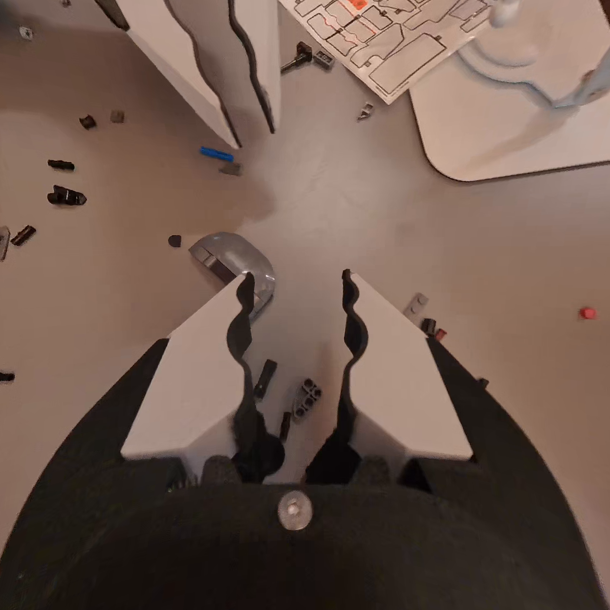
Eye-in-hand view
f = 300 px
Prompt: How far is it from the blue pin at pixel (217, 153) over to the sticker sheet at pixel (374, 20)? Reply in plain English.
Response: That's roughly 6.7 inches.

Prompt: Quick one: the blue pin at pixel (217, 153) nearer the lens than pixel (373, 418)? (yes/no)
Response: no

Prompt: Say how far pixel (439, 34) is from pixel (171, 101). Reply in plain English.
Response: About 8.3 inches.

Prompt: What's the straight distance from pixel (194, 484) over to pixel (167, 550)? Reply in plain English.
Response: The distance is about 0.9 inches.

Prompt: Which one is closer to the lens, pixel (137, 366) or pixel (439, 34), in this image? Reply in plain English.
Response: pixel (137, 366)

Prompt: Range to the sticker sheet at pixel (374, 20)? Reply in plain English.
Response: Its depth is about 9.4 inches.

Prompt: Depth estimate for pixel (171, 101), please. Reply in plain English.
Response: Around 8.9 inches.

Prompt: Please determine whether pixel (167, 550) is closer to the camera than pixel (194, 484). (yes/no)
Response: yes

